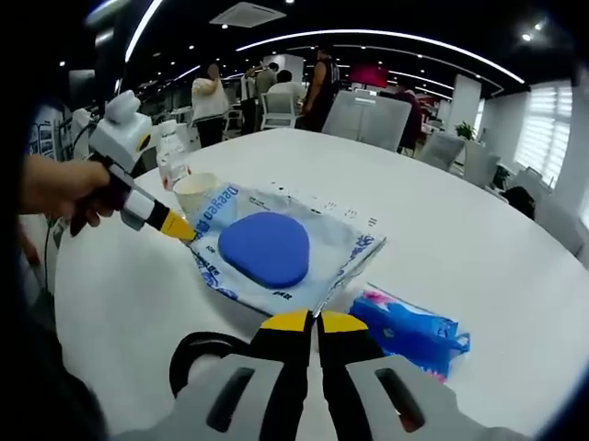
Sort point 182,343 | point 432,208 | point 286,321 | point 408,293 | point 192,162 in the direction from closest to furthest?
point 286,321
point 182,343
point 408,293
point 432,208
point 192,162

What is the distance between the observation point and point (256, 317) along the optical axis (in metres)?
0.190

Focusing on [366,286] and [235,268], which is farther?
[366,286]

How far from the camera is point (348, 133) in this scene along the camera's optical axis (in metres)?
0.995

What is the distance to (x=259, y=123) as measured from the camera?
2.629 meters

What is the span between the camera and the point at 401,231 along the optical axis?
0.325m

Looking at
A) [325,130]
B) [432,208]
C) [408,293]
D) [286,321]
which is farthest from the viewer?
[325,130]

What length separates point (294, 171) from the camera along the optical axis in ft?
1.631

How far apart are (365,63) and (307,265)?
13.121 ft

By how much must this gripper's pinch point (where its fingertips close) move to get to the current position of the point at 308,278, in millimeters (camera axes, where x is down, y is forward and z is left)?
(-16, 13, 13)

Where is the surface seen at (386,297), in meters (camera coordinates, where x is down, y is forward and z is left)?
(0.089, 0.218, -0.093)

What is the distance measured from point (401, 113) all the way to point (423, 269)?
85.9cm

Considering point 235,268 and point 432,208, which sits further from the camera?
point 432,208

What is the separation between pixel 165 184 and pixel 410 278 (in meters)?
0.412

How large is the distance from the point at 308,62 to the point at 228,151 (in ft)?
18.775

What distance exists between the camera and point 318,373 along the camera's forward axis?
147 mm

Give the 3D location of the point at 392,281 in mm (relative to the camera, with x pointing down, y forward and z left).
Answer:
(76, 239, -109)

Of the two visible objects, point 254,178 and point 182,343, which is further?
point 254,178

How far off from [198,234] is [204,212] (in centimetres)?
2.7

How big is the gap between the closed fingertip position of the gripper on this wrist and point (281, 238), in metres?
0.073

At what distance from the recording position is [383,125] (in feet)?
2.816

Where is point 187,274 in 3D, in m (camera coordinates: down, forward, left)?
(0.067, 0.221, 0.169)

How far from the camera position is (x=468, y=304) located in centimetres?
20.0

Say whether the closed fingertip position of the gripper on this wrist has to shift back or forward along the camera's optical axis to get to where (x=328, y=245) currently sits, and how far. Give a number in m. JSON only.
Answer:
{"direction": "forward", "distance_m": 0.033}

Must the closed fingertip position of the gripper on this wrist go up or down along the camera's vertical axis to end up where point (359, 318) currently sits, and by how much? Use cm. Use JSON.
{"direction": "down", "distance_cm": 3.3}

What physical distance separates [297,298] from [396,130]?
0.967 meters

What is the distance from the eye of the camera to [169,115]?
348.4 cm
